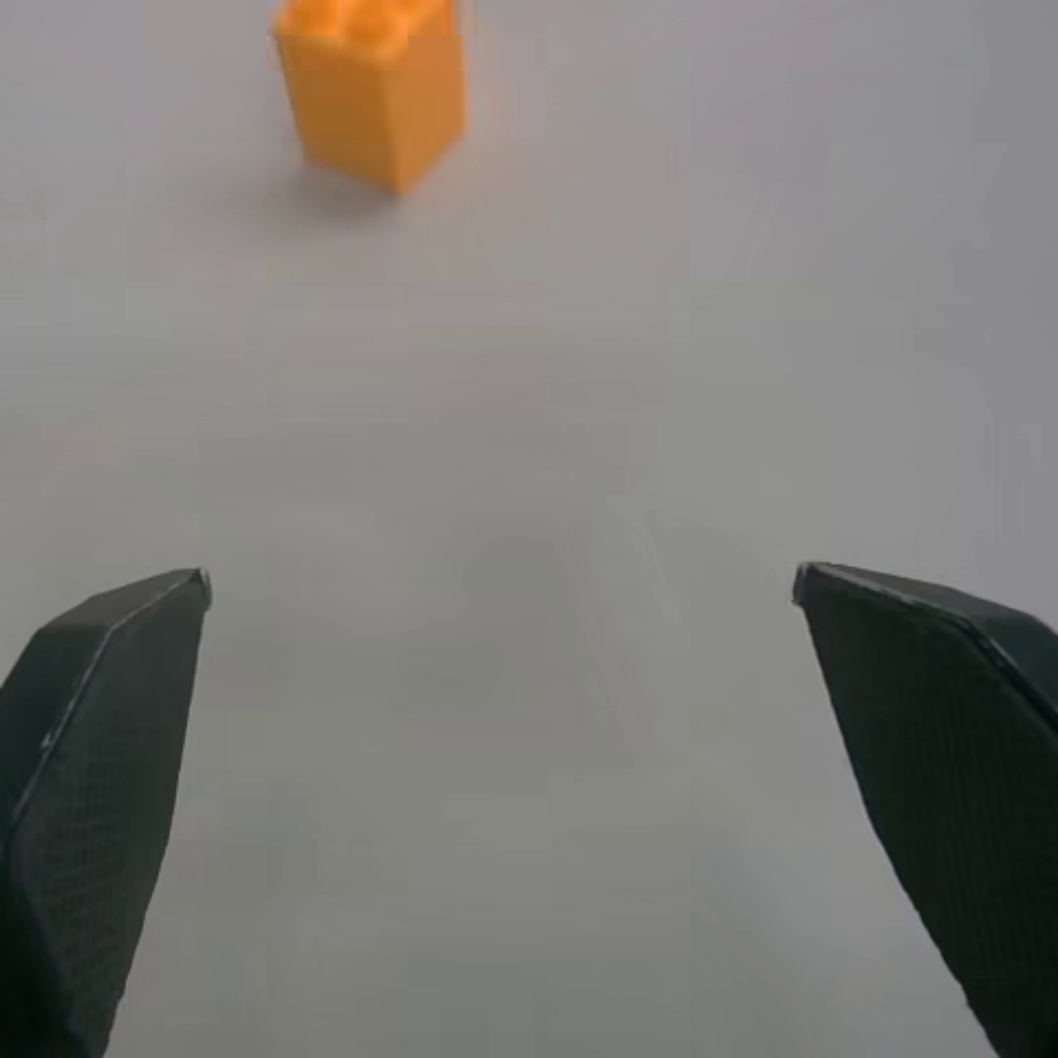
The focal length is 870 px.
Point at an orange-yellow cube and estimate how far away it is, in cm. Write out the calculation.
Position in the image: (371, 80)
Opposite edges: (289, 98), (466, 98)
Span in pixels = 466 − 289 = 177 px
Physical span ≈ 4.2 cm
Distance = focal length × physical span ÷ span in pixels = 870 × 4.2 ÷ 177 = 20.6 cm
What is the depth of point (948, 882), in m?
0.072
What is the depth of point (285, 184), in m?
0.214
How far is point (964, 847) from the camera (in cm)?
7.0
